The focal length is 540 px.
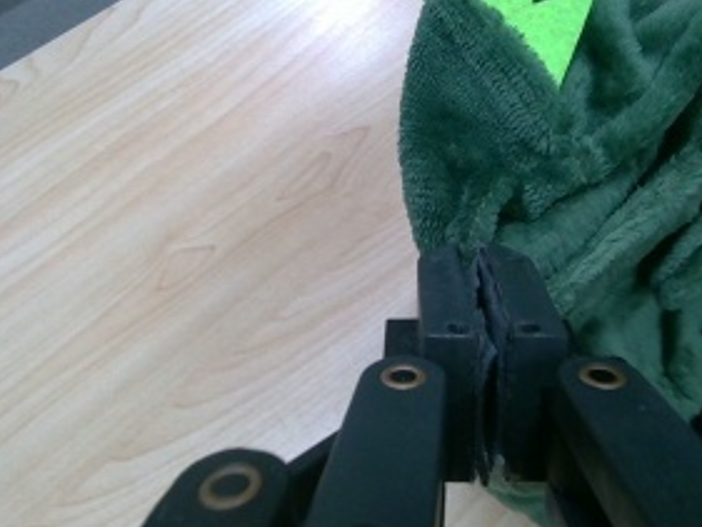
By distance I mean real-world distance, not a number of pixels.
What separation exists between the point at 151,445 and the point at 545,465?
19.2 cm

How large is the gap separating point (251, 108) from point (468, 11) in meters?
0.21

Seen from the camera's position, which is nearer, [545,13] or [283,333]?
[545,13]

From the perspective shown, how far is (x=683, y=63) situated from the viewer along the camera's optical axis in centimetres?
12.0

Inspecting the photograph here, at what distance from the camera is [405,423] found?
6.2 cm

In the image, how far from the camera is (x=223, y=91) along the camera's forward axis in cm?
31.0

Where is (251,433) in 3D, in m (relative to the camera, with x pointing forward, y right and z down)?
(0.225, -0.039, 0.069)

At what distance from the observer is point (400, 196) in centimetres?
26.4

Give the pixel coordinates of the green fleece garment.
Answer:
[645,211]

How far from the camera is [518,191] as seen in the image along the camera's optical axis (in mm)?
114

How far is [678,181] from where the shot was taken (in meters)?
0.13

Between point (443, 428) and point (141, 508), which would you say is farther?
point (141, 508)

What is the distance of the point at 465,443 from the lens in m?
0.08

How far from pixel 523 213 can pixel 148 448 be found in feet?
0.60

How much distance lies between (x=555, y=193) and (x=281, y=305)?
15.8 centimetres

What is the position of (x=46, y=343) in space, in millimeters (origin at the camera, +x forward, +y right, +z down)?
(256, -133, 35)

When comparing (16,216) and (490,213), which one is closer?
(490,213)

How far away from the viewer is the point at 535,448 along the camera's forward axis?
77mm
